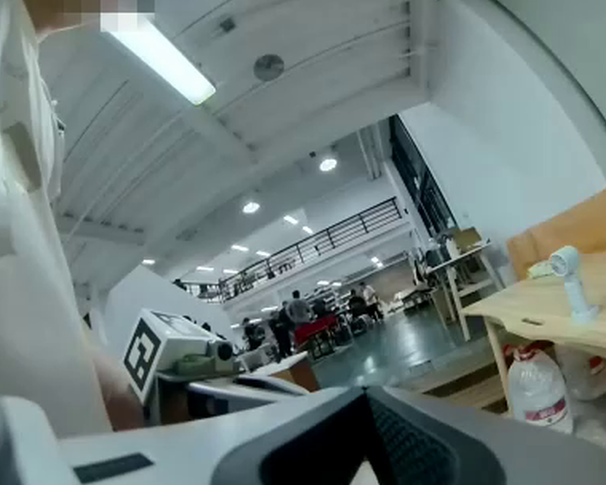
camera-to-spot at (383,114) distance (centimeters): 231
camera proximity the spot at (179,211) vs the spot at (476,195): spot at (476,195)
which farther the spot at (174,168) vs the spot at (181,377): spot at (174,168)
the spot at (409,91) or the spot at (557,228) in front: spot at (557,228)
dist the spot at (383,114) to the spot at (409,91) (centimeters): 37
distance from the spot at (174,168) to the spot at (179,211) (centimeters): 55
